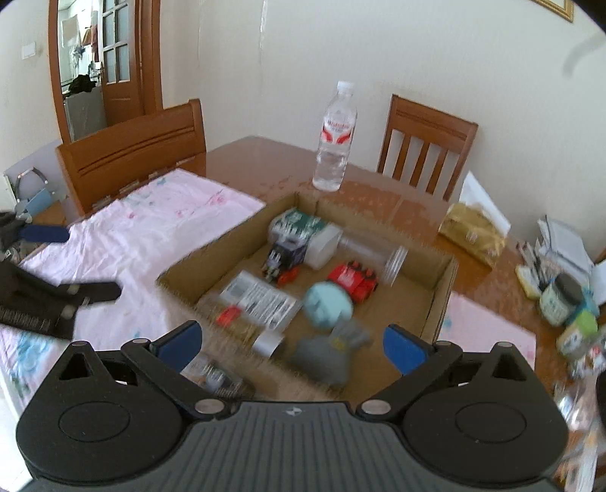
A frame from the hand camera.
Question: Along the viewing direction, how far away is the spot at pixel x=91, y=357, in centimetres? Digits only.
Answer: 6.6

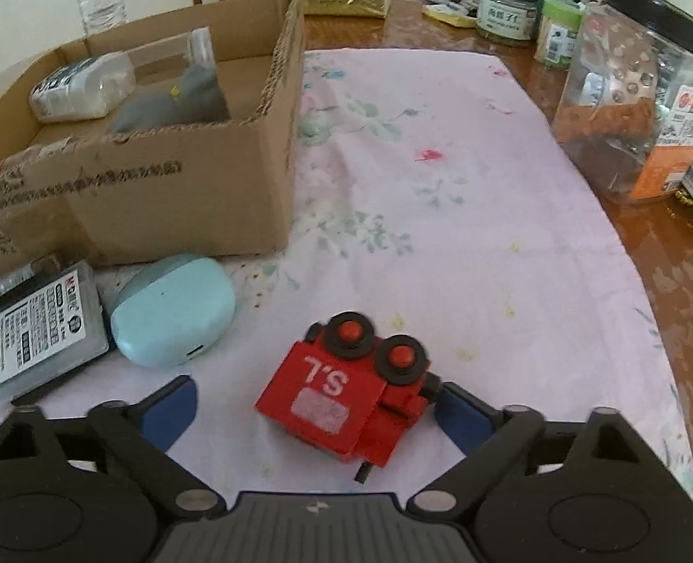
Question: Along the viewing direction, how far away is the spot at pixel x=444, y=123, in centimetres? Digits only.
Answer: 26.9

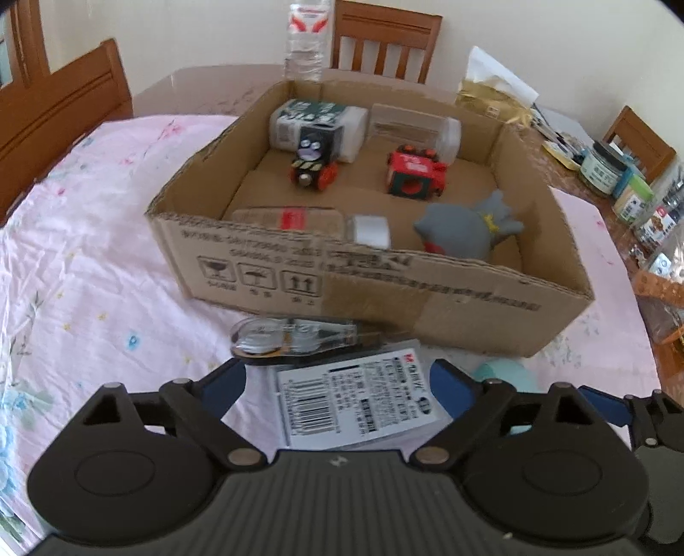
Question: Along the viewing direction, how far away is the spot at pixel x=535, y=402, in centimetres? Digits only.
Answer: 8.0

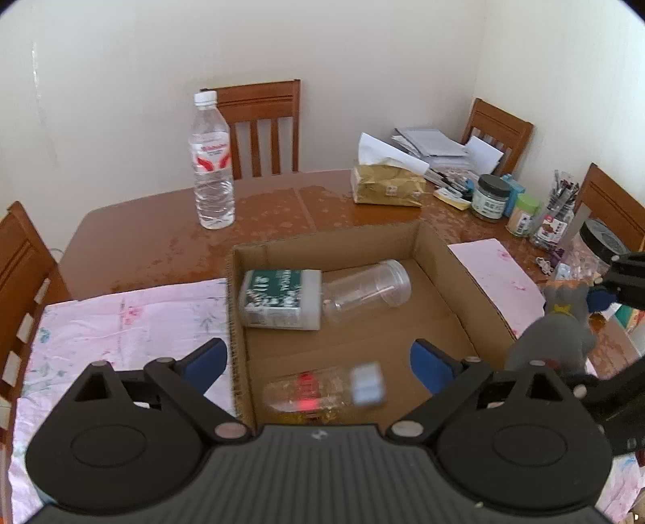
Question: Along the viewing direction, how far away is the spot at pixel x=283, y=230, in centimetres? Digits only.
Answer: 47.0

